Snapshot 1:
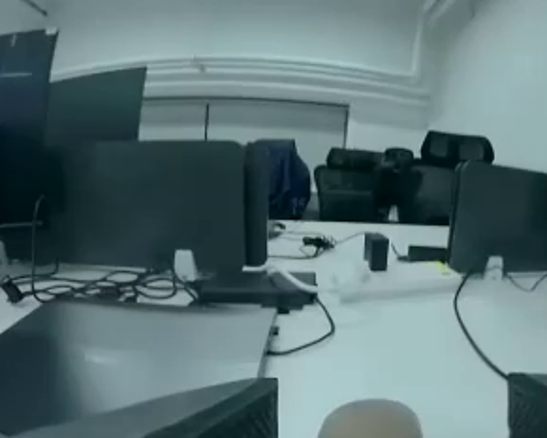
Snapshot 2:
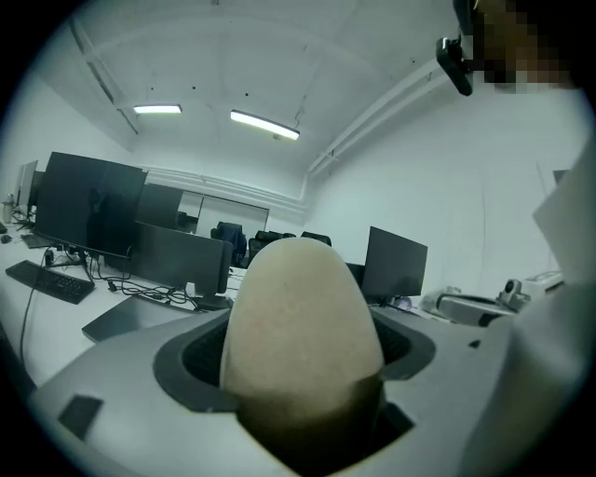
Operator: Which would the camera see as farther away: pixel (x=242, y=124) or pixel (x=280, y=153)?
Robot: Pixel (x=280, y=153).
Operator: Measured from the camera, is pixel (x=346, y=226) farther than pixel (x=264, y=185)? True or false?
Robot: False.
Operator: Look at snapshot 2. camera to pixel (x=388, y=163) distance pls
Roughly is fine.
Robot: About 59 in.
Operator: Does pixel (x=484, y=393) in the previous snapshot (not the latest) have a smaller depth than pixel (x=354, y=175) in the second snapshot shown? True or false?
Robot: True.
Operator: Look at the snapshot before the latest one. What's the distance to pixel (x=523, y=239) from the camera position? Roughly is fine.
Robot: About 17 in.
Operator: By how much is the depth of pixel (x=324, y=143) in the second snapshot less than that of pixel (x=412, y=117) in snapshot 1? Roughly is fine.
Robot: 17 in.
